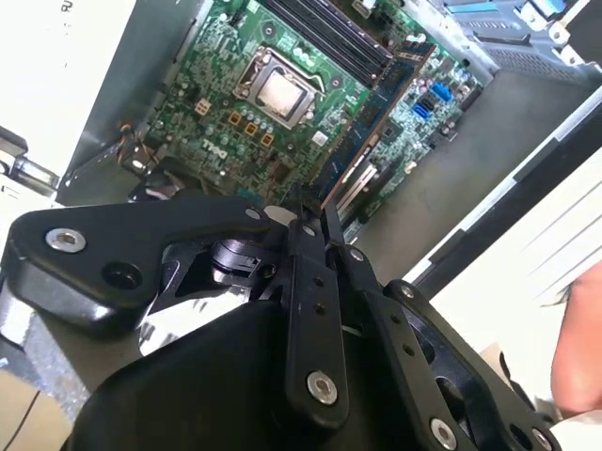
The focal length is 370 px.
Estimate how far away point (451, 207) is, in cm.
30.1
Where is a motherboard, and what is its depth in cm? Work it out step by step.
Location: (329, 96)
Opposite edges: (194, 38), (423, 156)
Size in the image = sqrt((423 - 194)**2 + (156 - 38)**2) = 258 px
Physical size ~ 24.6 cm
Depth = focal length * physical size / size in the image = 370 * 24.6 / 258 = 35.3 cm
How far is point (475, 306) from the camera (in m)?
0.51
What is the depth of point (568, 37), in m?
0.20
